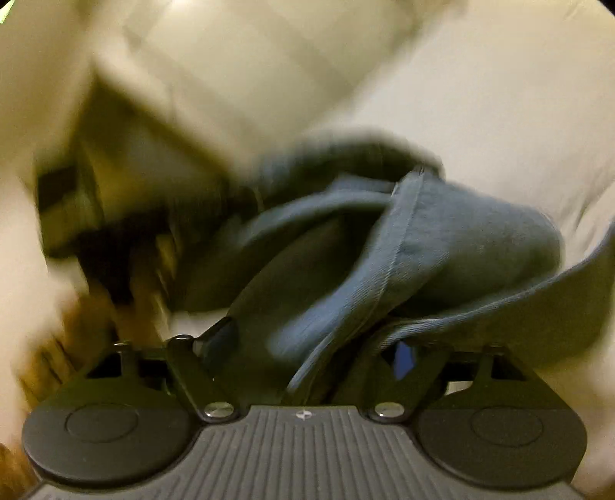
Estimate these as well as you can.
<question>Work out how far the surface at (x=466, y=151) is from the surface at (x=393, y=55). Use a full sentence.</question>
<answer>The real-world distance between the surface at (x=466, y=151) and the surface at (x=393, y=55) is approximately 152.4cm.</answer>
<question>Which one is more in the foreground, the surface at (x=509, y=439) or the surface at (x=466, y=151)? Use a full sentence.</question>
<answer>Comparing the surface at (x=509, y=439) and the surface at (x=466, y=151), the smaller distance from the camera belongs to the surface at (x=509, y=439).</answer>
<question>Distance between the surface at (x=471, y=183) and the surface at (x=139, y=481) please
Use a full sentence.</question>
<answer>Going straight from the surface at (x=471, y=183) to the surface at (x=139, y=481) covers 68.0cm.</answer>
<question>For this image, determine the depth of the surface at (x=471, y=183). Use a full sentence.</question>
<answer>The surface at (x=471, y=183) has a depth from the camera of 54.8cm.</answer>
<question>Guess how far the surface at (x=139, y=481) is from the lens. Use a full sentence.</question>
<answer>In this image, the depth of the surface at (x=139, y=481) is roughly 3.3cm.</answer>
